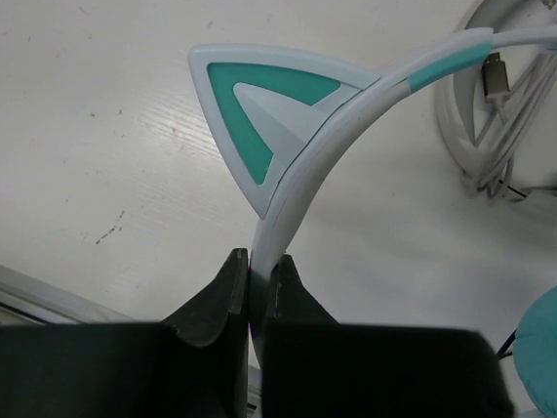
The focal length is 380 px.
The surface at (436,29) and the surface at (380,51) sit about 4.9 cm from each other.
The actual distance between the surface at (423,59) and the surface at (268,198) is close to 5.7 cm.
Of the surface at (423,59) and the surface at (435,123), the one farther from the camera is the surface at (435,123).
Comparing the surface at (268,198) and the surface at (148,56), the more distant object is the surface at (148,56).
